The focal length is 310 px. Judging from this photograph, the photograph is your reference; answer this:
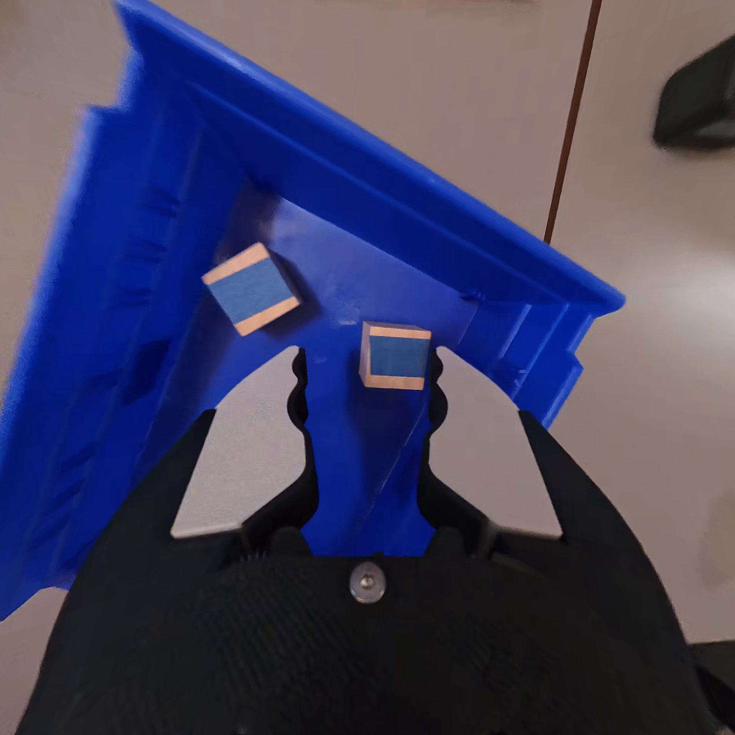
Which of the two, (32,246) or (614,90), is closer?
(32,246)

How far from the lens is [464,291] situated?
21.8 cm

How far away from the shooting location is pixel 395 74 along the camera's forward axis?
192 mm

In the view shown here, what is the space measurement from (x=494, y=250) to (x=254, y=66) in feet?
0.369

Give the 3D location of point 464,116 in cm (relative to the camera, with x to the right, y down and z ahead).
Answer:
(6.4, -16.6, 20.3)

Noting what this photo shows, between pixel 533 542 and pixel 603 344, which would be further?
pixel 603 344

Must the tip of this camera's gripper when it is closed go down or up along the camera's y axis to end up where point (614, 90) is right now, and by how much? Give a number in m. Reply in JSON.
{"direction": "up", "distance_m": 0.199}

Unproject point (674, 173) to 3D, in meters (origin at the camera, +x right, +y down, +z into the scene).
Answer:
(0.251, -0.158, 0.252)

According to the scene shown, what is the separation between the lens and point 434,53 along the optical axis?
0.192 m

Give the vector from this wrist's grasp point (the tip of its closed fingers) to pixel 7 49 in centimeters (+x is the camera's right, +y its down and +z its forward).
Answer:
(-19.6, -16.6, 2.3)

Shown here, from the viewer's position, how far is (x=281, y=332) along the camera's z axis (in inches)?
8.65

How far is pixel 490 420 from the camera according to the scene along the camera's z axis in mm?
88

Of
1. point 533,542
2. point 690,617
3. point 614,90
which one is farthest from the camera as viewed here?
point 690,617

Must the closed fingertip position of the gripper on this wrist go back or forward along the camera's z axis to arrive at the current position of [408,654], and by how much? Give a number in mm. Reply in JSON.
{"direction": "back", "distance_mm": 102}

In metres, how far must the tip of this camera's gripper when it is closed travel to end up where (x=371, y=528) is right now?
0.174

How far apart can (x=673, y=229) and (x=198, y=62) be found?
13.96 inches

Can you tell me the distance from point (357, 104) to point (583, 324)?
187mm

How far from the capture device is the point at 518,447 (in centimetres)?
7.9

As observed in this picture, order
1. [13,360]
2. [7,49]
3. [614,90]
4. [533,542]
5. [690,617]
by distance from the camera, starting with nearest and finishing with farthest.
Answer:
1. [533,542]
2. [7,49]
3. [13,360]
4. [614,90]
5. [690,617]

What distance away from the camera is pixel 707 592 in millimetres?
379

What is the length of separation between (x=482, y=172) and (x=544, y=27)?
8.8 centimetres

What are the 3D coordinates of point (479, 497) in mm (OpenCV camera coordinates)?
(24, 28, 67)

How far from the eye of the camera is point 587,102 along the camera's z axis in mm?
230

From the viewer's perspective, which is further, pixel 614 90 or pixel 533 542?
pixel 614 90

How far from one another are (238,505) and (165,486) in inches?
0.74

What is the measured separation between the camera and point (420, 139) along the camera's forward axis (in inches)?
8.02

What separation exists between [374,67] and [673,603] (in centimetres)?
62.7
